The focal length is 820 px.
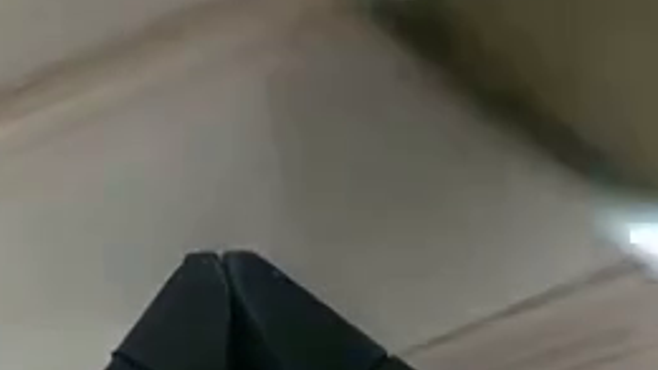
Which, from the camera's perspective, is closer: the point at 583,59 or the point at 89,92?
the point at 89,92

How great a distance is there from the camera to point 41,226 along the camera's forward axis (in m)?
0.100

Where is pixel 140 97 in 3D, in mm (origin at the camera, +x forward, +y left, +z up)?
(98, 23, 11)

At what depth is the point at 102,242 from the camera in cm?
10.3

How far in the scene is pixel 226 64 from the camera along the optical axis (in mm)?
100

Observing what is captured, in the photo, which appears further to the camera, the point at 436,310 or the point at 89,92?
the point at 436,310

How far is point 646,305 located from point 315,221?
0.050 meters

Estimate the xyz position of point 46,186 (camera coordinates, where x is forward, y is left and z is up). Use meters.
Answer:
(0.099, 0.035, 0.000)

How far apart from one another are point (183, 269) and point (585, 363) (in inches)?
2.45

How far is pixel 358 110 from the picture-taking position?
0.106 meters

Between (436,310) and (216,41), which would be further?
(436,310)

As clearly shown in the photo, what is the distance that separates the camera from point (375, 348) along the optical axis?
0.081 meters

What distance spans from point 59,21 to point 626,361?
3.65 inches

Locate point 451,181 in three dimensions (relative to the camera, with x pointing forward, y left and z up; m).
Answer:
(0.113, -0.015, 0.001)

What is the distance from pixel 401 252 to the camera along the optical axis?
0.114m

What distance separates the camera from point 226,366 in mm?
75

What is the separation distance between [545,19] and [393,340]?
1.86 inches

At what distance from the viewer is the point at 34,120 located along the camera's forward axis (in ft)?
0.314

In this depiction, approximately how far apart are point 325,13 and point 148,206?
0.107 ft

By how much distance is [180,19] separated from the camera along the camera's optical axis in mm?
96
